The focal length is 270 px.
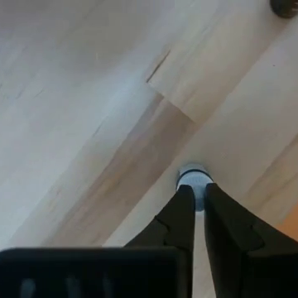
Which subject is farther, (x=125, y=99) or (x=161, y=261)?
(x=125, y=99)

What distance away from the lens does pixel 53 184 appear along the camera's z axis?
0.515ft

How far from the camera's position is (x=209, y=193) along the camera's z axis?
0.094 meters

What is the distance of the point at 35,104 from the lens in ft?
0.500

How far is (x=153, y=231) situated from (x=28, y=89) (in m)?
0.119

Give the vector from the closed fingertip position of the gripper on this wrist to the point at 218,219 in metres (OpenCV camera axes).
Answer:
(-0.002, 0.000, -0.034)

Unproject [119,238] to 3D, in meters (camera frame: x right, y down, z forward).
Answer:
(-0.017, 0.052, 0.157)

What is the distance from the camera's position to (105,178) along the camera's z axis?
15.4 centimetres

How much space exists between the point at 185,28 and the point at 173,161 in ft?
0.232

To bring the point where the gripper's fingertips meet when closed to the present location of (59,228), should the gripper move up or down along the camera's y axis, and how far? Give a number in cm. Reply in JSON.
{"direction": "down", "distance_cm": 2.5}

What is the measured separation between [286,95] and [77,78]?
0.114 meters

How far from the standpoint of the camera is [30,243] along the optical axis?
0.162 meters

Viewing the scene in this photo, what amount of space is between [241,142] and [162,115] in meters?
0.046

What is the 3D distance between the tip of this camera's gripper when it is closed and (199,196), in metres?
0.017

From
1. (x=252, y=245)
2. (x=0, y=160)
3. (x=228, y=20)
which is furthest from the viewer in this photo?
(x=0, y=160)

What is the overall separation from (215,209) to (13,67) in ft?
0.433

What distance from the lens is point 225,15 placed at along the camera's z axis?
13.7 cm

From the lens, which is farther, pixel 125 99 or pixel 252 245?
pixel 125 99

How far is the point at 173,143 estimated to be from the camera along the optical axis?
14.8 centimetres

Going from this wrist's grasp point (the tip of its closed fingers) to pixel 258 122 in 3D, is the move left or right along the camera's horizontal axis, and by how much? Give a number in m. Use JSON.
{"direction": "right", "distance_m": 0.039}

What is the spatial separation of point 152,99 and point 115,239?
8.3cm

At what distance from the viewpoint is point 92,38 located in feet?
0.477

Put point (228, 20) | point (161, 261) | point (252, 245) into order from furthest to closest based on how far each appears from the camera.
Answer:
point (228, 20), point (252, 245), point (161, 261)

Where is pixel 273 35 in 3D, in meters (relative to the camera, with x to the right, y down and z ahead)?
(0.066, -0.060, 0.136)

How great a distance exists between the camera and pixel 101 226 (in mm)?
157

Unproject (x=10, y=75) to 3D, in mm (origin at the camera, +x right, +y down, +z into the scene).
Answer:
(-74, -39, 152)

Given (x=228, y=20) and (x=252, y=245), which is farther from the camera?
(x=228, y=20)
